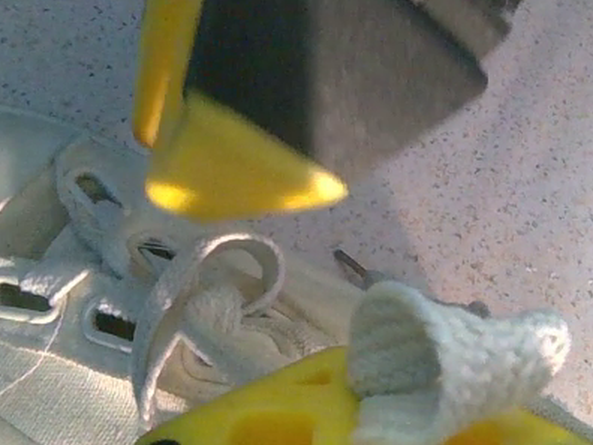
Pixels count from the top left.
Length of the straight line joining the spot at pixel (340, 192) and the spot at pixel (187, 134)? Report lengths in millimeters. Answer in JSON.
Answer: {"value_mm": 29}
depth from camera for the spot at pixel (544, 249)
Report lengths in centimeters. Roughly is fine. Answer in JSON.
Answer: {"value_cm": 27}
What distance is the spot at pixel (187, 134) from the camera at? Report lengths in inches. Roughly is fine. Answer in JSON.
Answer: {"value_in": 4}
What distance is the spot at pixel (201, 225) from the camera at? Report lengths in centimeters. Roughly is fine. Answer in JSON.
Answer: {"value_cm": 18}
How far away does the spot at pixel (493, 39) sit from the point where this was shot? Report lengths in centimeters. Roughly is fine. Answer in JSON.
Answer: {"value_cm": 11}
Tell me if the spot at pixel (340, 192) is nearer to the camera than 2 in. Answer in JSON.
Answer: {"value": false}
